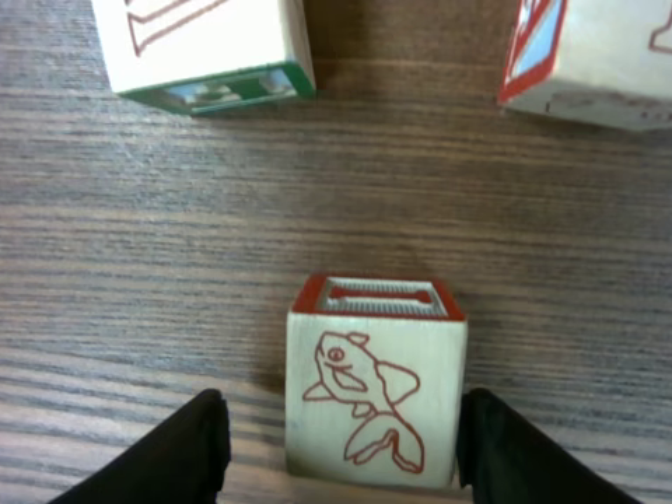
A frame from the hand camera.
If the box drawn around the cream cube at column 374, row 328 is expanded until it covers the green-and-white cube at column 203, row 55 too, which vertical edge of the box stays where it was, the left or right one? right
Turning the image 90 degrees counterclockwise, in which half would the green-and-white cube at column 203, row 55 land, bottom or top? bottom
